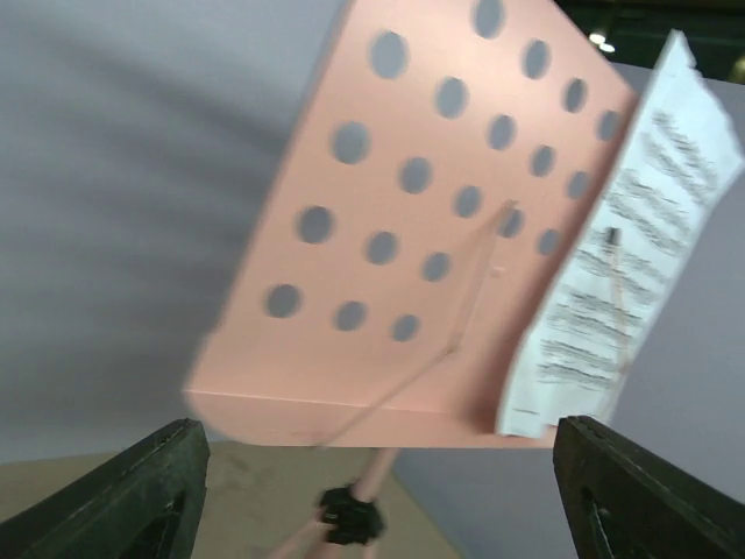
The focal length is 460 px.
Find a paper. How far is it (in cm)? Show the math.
Position in the image: (681, 157)
Endpoints: (549, 424), (710, 93)
Span in pixels = sqrt((710 - 549)^2 + (424 - 93)^2) = 368 px
Physical span ≈ 29.0 cm
Depth = focal length * physical span / span in pixels = 460 * 29.0 / 368 = 36.2 cm
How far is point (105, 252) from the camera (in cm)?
56.0
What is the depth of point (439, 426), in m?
0.32
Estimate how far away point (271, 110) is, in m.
0.60
